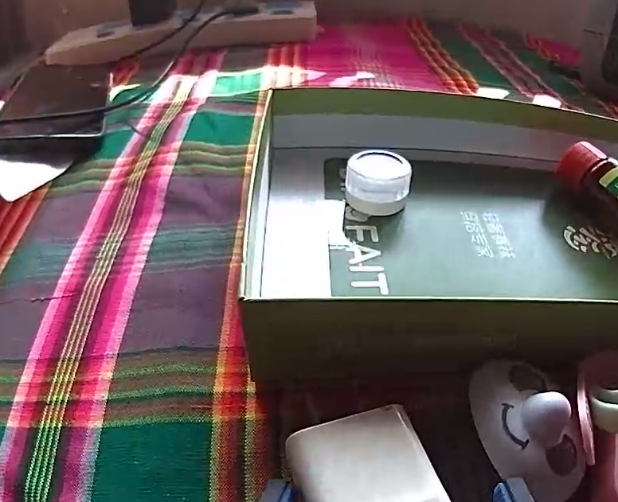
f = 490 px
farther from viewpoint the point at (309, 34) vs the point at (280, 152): The point at (309, 34).
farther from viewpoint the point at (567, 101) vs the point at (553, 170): The point at (567, 101).
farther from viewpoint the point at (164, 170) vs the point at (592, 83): The point at (592, 83).
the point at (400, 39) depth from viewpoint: 44.2 cm.
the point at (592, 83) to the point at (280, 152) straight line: 31.1 cm.
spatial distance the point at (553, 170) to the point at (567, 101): 15.1 cm.
